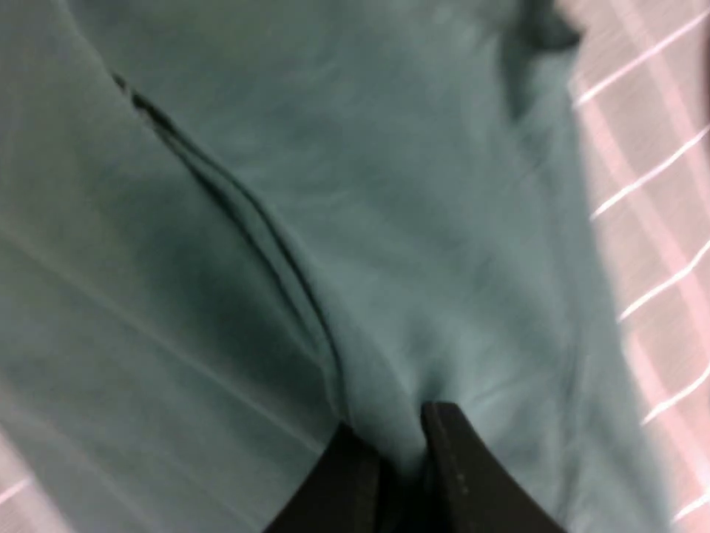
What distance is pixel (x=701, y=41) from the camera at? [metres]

0.339

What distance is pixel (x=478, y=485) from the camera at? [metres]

0.085

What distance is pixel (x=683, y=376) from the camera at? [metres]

0.325

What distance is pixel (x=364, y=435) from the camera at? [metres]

0.100

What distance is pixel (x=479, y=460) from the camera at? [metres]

0.092

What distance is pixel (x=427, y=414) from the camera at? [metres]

0.108

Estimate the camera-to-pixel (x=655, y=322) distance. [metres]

0.322

